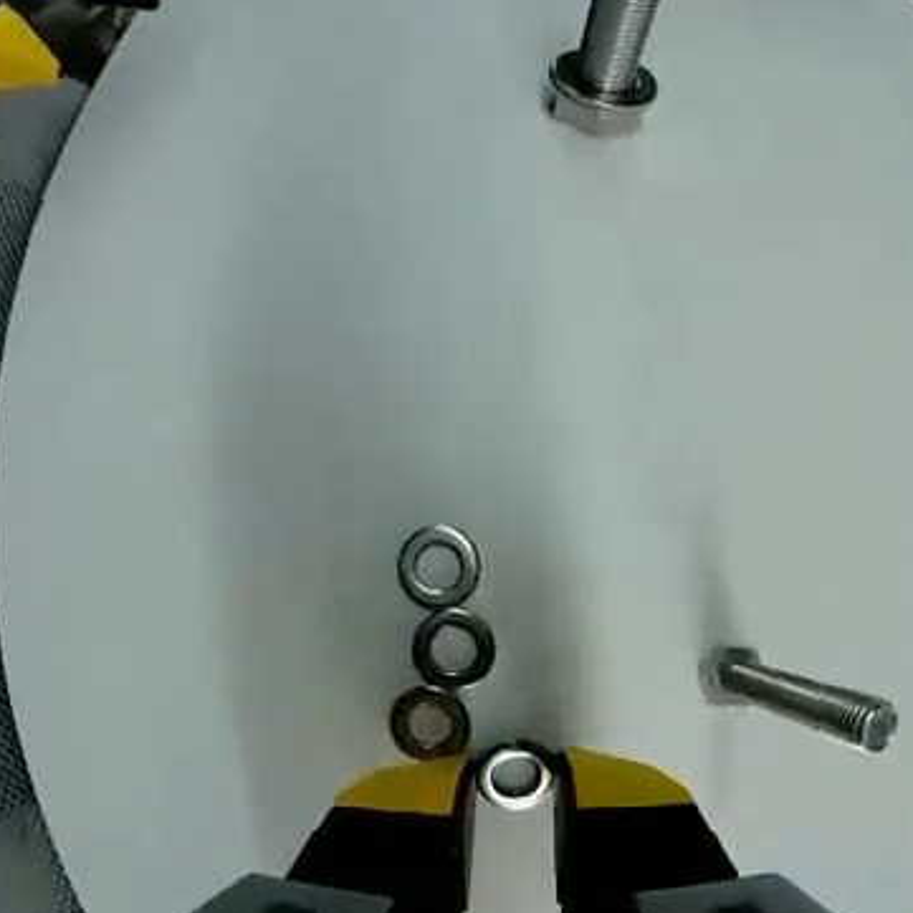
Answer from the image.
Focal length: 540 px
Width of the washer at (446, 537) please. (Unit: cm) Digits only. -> 2.0
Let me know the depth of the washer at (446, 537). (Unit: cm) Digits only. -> 12.9
